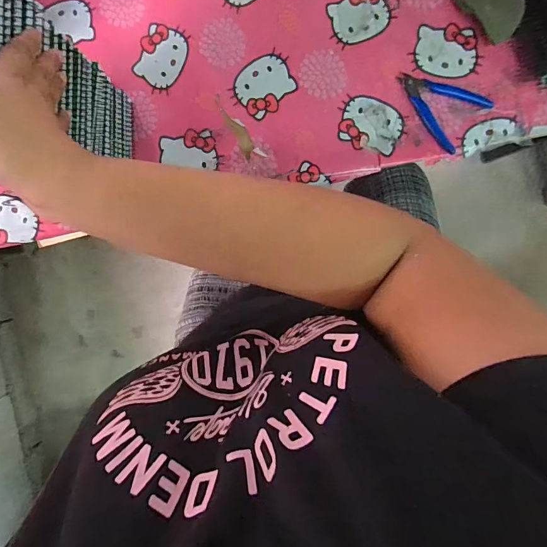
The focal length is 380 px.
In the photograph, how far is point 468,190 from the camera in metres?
1.27

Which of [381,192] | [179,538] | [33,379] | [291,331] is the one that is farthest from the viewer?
[33,379]

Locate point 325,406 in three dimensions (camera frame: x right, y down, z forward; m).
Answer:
(0.028, 0.072, 0.224)

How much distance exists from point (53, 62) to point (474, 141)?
49.6 cm

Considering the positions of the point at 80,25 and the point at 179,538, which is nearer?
the point at 179,538

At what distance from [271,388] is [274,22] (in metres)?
0.48

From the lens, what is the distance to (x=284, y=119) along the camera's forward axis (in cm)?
50.4

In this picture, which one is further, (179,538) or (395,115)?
(395,115)

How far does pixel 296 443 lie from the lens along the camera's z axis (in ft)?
0.70

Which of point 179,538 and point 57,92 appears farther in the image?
point 57,92

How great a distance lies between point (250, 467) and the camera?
0.22m

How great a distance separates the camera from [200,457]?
241 mm

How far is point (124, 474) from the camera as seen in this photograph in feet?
0.73

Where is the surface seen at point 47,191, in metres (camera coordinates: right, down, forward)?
(-0.132, -0.048, 0.209)

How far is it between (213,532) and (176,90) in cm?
48.6

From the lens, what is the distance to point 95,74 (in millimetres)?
370

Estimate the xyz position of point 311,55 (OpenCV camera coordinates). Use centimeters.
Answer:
(5.0, -29.6, 49.1)

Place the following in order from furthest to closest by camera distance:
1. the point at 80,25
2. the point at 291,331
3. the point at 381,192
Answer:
the point at 381,192 → the point at 80,25 → the point at 291,331

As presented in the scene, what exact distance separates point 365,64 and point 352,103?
54 mm

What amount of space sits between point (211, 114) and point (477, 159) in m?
1.01

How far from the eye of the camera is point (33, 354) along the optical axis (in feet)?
4.00

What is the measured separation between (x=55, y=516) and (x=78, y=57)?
0.37 meters

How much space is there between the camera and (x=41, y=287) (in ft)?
3.94
